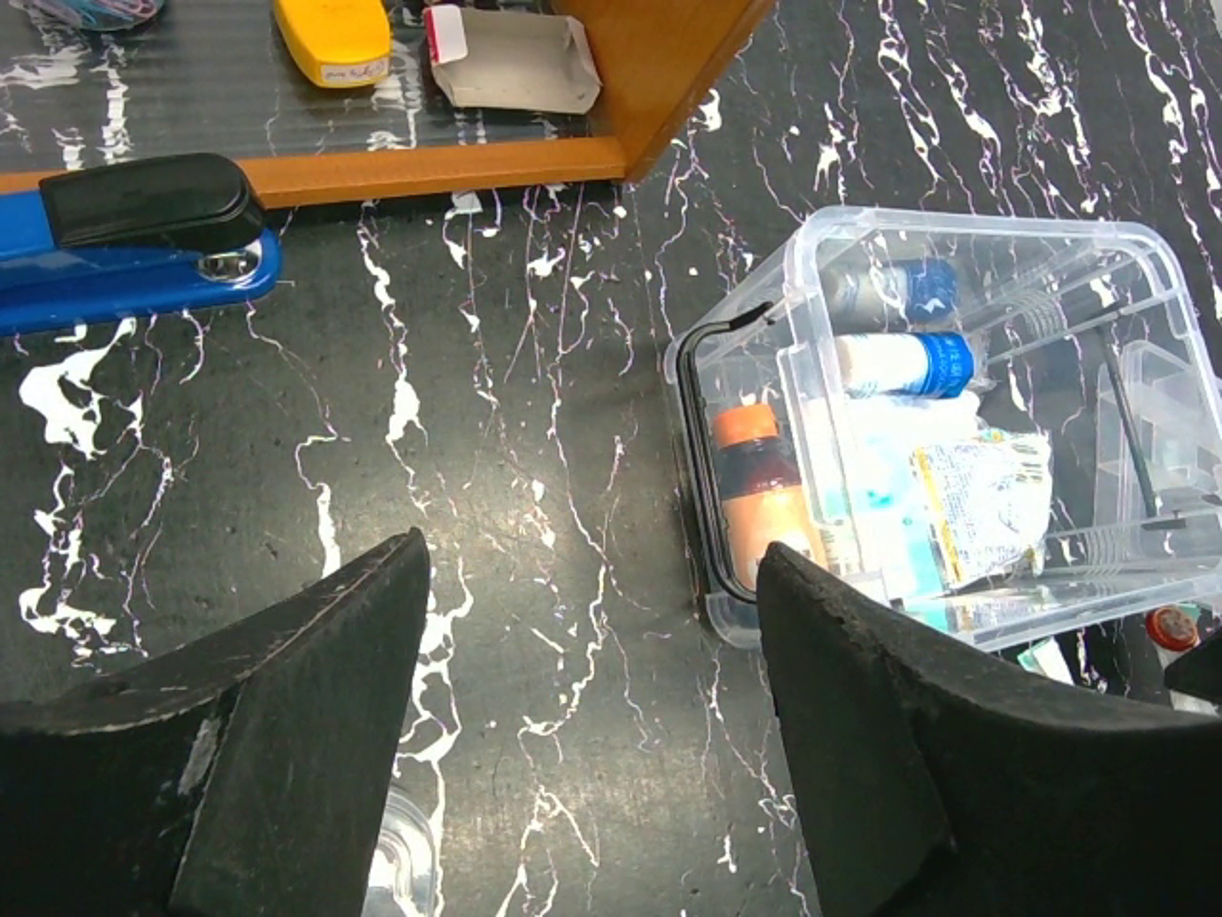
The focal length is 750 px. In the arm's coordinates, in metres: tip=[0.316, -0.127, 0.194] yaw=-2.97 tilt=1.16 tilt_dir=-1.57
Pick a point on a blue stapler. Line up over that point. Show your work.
Blue stapler: pixel (146, 237)
Spot straight below the gripper: (434, 609)
Error right in the image ≈ -0.115 m
Error up in the image ≈ 0.118 m
Image right, in the arm's axes = (cos(yaw), sin(yaw)) = (cos(-2.97), sin(-2.97)) = (-0.985, -0.171)
Image up, in the arm's axes = (-sin(yaw), cos(yaw)) = (0.171, -0.985)
Move = error right × image right + error up × image up = -0.115 × (-0.985, -0.171) + 0.118 × (0.171, -0.985) = (0.133, -0.097) m
Target = tip + move = (0.316, -0.127) + (0.133, -0.097) = (0.449, -0.224) m
Distance to move = √(0.133² + (-0.097)²) = 0.165 m
Lined up already (within 0.02 m)? 0.165 ≥ 0.02, so no
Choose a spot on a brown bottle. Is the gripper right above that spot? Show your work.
Brown bottle: pixel (766, 511)
Spot straight below the gripper: (434, 609)
Error right in the image ≈ 0.132 m
Error up in the image ≈ 0.043 m
Image right, in the arm's axes = (cos(yaw), sin(yaw)) = (cos(-2.97), sin(-2.97)) = (-0.985, -0.171)
Image up, in the arm's axes = (-sin(yaw), cos(yaw)) = (0.171, -0.985)
Move = error right × image right + error up × image up = 0.132 × (-0.985, -0.171) + 0.043 × (0.171, -0.985) = (-0.123, -0.065) m
Target = tip + move = (0.316, -0.127) + (-0.123, -0.065) = (0.193, -0.192) m
Distance to move = √((-0.123)² + (-0.065)²) = 0.139 m
Lined up (within 0.02 m)? 0.139 ≥ 0.02, so no
